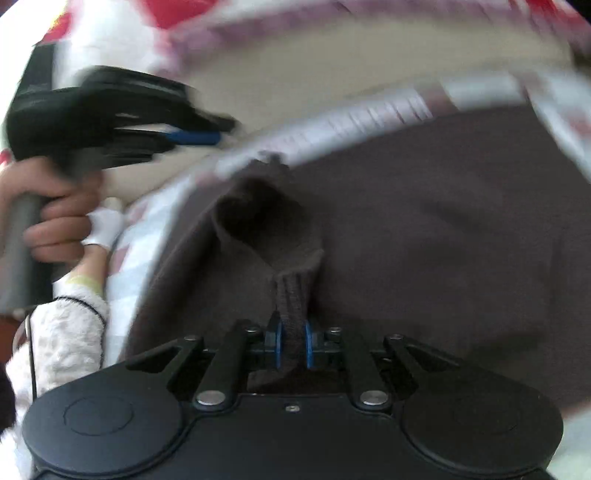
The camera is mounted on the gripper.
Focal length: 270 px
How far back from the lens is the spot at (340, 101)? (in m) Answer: 0.395 m
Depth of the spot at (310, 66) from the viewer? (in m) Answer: 0.359 m
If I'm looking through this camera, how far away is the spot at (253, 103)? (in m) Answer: 0.423 m
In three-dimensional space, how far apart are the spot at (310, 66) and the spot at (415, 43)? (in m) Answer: 0.171 m
